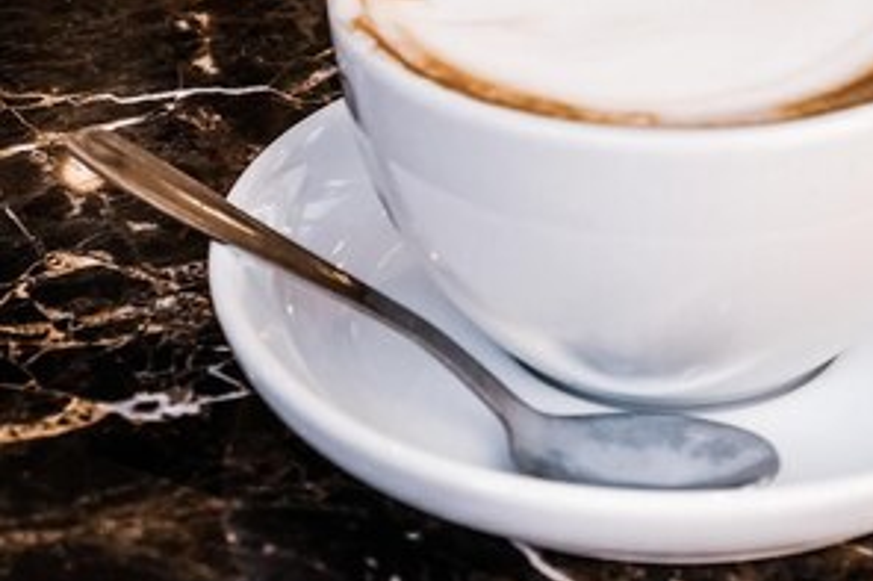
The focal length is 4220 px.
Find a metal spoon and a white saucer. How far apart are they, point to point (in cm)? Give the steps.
Metal spoon: at (520, 420), depth ≈ 64.2 cm
White saucer: at (830, 432), depth ≈ 66.1 cm
Difference across the image ≈ 4.8 cm
Depth difference = 66.1 − 64.2 = 1.9 cm
Distance = √(difference across the image² + depth difference²) = √(4.8² + 1.9²) = 5.2 cm
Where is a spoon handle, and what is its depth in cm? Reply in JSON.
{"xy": [278, 249], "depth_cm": 66.4}
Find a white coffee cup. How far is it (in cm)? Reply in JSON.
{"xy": [676, 196], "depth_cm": 62.2}
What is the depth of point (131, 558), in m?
0.641
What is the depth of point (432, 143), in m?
0.634
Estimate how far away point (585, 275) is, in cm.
63.4
